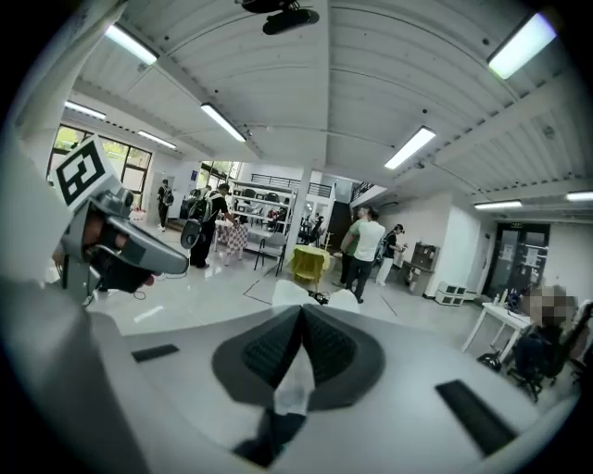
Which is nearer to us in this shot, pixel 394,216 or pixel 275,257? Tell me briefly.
pixel 275,257
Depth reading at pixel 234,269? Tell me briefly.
I'd say 2.39 metres.
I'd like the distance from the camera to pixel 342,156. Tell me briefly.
I'd estimate 3.06 metres.
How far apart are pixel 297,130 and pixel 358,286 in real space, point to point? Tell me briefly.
approx 2.88 metres
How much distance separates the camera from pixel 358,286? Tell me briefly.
It's roughly 2.14 metres from the lens.
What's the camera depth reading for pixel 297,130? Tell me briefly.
2.12 metres.
